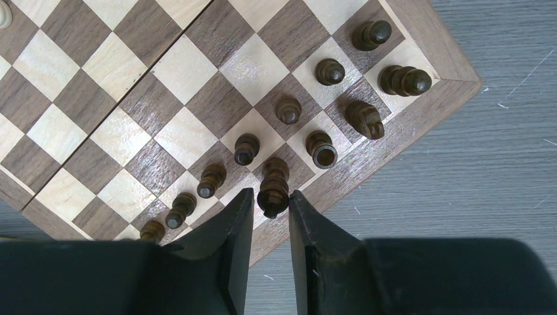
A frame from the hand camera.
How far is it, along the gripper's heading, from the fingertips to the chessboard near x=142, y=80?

Around 0.065 metres to go.

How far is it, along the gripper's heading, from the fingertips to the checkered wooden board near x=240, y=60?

Around 0.070 metres to go.

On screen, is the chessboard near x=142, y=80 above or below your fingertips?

In the photo, the chessboard near x=142, y=80 is above the fingertips.

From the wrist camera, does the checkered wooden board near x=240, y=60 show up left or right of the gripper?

Pretty sure it's left.

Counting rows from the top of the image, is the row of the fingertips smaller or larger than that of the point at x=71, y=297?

The row number is smaller for the fingertips.

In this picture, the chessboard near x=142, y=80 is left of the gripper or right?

Looks like left.

